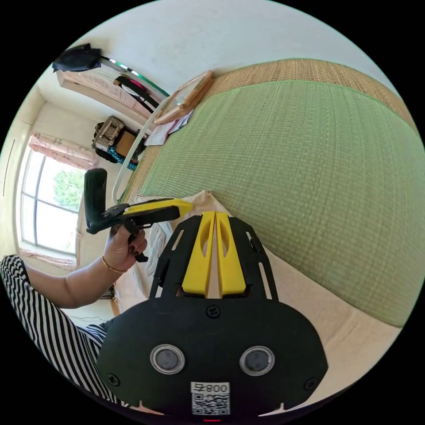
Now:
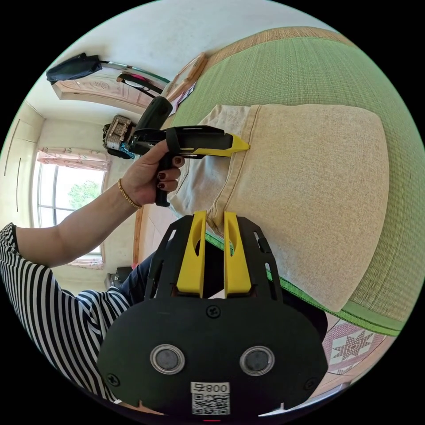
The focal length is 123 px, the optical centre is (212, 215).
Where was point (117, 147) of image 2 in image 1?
[105, 150]
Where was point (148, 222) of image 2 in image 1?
hidden
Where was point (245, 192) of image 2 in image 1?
hidden
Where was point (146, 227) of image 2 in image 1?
hidden
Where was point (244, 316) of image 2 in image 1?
on the gripper
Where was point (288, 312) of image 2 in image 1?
on the gripper
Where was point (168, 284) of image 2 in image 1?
on the gripper
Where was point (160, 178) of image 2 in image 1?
moved
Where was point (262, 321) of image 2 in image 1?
on the gripper
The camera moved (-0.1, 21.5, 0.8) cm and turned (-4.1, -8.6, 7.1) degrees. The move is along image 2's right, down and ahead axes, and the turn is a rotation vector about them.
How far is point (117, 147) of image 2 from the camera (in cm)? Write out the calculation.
Match in image 1: (105, 150)
Lens distortion: too large to triangulate
Estimated depth ≈ 154.6 cm
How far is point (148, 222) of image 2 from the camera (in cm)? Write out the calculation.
Match in image 1: hidden, so can't triangulate
Estimated depth ≈ 232.5 cm
